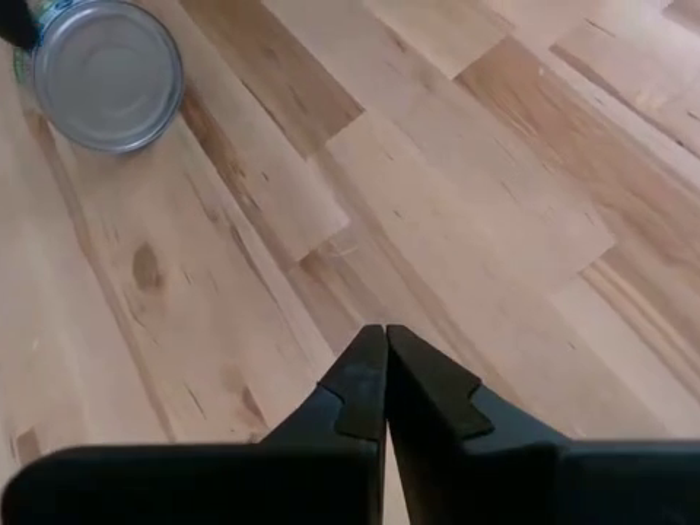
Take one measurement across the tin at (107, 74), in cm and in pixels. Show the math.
Physical size ≈ 8.0 cm
Edge pixels: (40, 43), (177, 107)
Size in the image = √((177 - 40)² + (107 - 43)²) = 151 px
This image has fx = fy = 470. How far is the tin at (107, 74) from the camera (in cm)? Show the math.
Distance from the camera = focal length × physical size / size in the image = 470 × 8.0 / 151 = 24.9 cm
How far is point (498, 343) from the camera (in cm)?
19.8
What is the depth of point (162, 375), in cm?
24.2
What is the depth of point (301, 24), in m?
0.299
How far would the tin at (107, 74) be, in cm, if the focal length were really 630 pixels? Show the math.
Distance from the camera = focal length × physical size / size in the image = 630 × 8.0 / 151 = 33.4 cm
